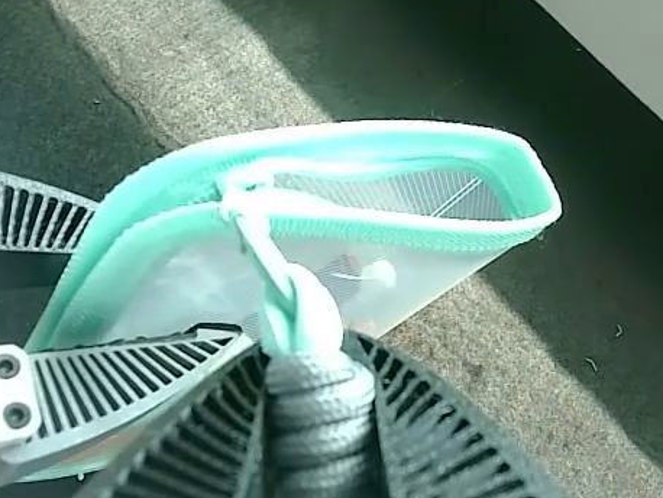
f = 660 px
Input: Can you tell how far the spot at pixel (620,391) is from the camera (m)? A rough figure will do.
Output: Estimated at 0.39 m.
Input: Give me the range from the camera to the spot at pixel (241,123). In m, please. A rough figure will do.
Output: Estimated at 0.44 m.
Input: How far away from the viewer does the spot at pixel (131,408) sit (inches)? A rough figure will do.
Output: Approximately 7 in.
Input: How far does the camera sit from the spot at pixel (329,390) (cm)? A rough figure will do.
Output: Roughly 10 cm from the viewpoint.
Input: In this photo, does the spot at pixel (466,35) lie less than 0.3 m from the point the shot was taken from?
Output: nope
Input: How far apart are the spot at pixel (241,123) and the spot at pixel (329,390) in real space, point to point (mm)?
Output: roughly 352 mm
